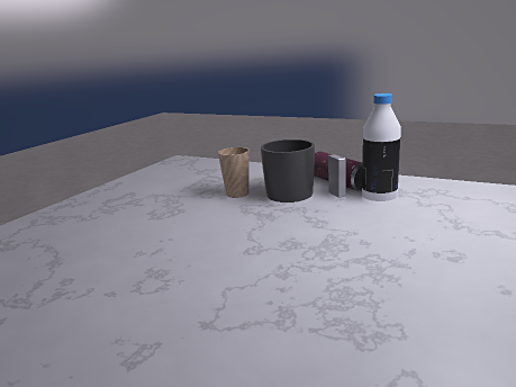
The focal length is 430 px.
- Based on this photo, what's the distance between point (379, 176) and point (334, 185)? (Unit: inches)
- Approximately 3.4 in.
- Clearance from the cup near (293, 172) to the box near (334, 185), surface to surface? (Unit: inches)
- Approximately 1.0 in.
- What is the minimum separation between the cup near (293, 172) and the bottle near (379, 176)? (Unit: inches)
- Approximately 3.4 in.
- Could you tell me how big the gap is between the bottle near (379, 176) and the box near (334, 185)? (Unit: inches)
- Approximately 1.2 in.
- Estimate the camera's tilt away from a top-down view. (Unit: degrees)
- Approximately 70°.
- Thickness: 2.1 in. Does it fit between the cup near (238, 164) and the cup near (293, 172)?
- No.
